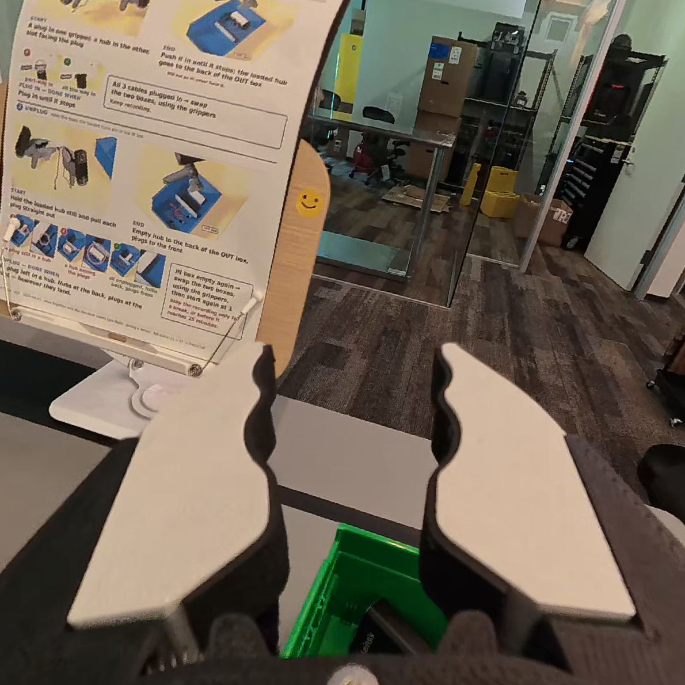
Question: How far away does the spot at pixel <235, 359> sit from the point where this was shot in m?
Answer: ~0.12 meters

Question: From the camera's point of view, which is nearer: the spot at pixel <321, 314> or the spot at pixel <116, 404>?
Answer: The spot at pixel <116, 404>

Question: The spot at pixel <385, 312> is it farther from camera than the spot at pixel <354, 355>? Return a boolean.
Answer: True

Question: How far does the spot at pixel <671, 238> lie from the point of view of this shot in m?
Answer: ~3.47 meters

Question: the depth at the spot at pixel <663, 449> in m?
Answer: ~1.78 meters

